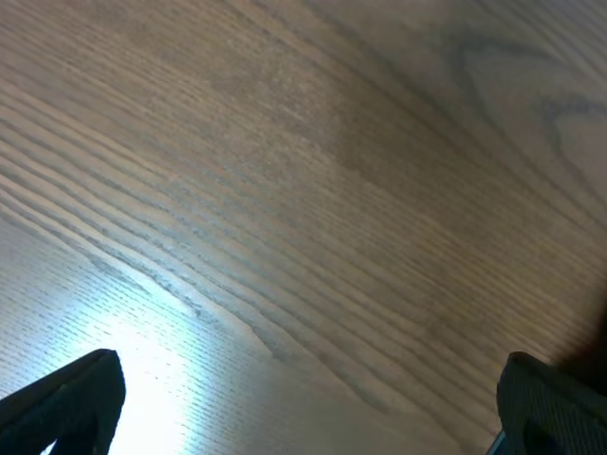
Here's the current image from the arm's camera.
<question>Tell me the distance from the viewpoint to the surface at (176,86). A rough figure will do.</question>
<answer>0.27 meters</answer>
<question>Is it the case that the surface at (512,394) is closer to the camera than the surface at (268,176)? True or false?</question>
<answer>true</answer>
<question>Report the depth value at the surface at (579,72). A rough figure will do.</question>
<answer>0.30 meters</answer>
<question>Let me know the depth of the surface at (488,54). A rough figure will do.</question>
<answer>0.29 meters</answer>
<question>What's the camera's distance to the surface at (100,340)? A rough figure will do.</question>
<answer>0.28 meters</answer>
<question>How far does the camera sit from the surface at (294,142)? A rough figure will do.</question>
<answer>0.28 meters</answer>
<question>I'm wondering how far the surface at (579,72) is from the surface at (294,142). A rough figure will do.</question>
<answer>0.22 meters</answer>
